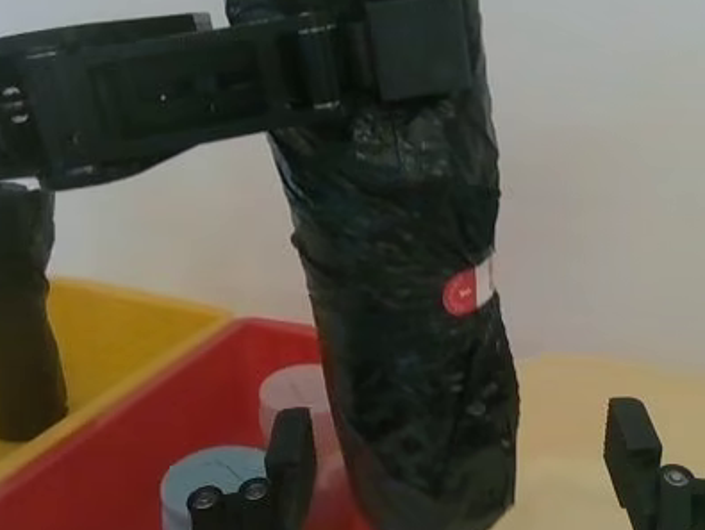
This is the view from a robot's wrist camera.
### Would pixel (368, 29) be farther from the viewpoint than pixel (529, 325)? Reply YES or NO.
NO

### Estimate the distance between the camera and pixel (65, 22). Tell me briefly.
About 551 millimetres from the camera.

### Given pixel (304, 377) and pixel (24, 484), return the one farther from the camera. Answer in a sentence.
I think pixel (304, 377).

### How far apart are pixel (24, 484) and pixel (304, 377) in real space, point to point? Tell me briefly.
Roughly 138 millimetres.

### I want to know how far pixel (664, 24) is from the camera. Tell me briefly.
Approximately 401 millimetres.

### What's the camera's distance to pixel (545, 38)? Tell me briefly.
Roughly 428 millimetres.

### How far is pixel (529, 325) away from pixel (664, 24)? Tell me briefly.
Around 215 millimetres, point to point.

